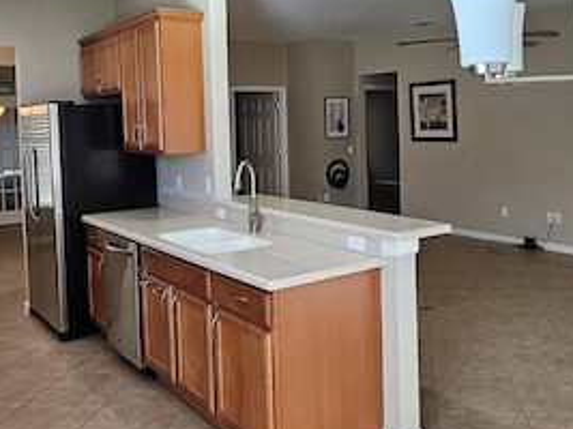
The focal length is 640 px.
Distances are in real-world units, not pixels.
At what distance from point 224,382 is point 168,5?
2753 mm

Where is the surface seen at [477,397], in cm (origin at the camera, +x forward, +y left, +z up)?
(342, -101, -95)

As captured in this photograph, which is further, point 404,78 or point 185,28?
point 404,78

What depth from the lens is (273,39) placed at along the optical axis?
334 inches

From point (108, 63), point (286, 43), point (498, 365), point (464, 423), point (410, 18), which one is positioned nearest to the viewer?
point (464, 423)

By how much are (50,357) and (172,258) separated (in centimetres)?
157

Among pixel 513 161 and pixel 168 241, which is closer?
pixel 168 241

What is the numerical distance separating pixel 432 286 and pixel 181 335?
3.03 metres

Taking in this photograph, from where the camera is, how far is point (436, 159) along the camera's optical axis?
8.05m

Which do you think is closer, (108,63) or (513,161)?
(108,63)

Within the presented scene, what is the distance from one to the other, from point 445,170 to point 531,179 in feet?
4.07

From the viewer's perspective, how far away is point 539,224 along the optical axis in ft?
22.9

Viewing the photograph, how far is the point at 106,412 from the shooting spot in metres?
3.46

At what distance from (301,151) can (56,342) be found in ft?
16.0

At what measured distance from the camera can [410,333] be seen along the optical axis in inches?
111

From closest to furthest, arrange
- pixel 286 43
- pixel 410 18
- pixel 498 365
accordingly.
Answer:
pixel 498 365 → pixel 410 18 → pixel 286 43

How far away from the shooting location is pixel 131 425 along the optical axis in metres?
3.30

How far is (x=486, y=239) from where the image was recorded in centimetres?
756

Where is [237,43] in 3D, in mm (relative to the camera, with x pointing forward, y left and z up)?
(8400, 643, 2300)

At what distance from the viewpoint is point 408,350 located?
111 inches

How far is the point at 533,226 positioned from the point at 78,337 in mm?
4879

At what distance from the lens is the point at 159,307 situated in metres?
3.47

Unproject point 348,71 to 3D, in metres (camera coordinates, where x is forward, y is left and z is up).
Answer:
(8.93, -0.90, 2.06)
